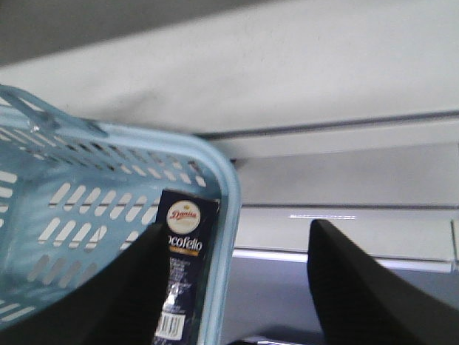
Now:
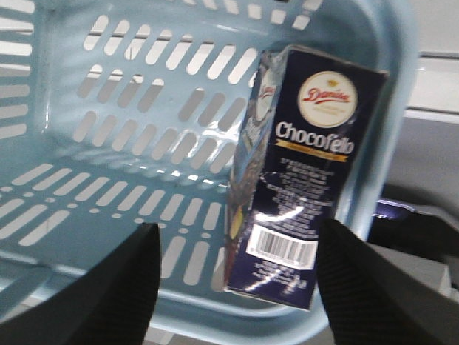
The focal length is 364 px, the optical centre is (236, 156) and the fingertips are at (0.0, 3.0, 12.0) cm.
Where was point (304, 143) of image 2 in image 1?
[170, 244]
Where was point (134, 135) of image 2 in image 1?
[78, 273]
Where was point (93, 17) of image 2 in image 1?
[59, 184]
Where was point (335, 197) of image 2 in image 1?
[195, 280]
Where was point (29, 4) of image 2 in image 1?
[13, 176]
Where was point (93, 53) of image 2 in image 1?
[55, 209]
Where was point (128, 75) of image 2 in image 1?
[79, 224]
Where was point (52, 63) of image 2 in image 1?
[21, 218]
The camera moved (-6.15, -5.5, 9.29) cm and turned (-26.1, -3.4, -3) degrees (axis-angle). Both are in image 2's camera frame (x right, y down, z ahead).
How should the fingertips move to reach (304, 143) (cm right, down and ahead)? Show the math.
In image 1: (170, 244)
Lens distortion: small
With the camera's turn undone = (170, 244) rotated by (26.1, 3.4, 3) degrees = (193, 72)
Parallax in x = 193 - 304 = -111 px
Pixels from centre = 193 - 236 = -43 px
Depth = (focal length × move right - pixels from centre × move ahead) / parallax = (364 × (-6.15) - (-43) × 9.29) / (-111) = (-2238.6 - (-399.47)) / (-111) = -1839.13 / (-111) = 16.6 cm
Right of the camera = (x - centre x) × depth / focal length = (304 - 236) × 16.6 / 364 = 3.1 cm
Down from the camera = (y - centre y) × depth / focal length = (143 - 156) × 16.6 / 364 = -0.6 cm
Offset = (right, down, depth) - fingertips = (3.1, -0.6, 16.6) - (0.0, 3.0, 12.0) = (3.1, -3.6, 4.6) cm
Would closing now pinch that exact spot? no
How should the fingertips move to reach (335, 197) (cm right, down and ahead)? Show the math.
In image 1: (195, 280)
Lens distortion: small
With the camera's turn undone = (195, 280) rotated by (26.1, 3.4, 3) degrees = (217, 108)
Parallax in x = 217 - 335 = -118 px
Pixels from centre = 217 - 236 = -19 px
Depth = (focal length × move right - pixels from centre × move ahead) / parallax = (364 × (-6.15) - (-19) × 9.29) / (-118) = (-2238.6 - (-176.51)) / (-118) = -2062.09 / (-118) = 17.5 cm
Right of the camera = (x - centre x) × depth / focal length = (335 - 236) × 17.5 / 364 = 4.8 cm
Down from the camera = (y - centre y) × depth / focal length = (197 - 156) × 17.5 / 364 = 2.0 cm
Offset = (right, down, depth) - fingertips = (4.8, 2.0, 17.5) - (0.0, 3.0, 12.0) = (4.8, -1.0, 5.5) cm
Would closing now pinch that exact spot? no
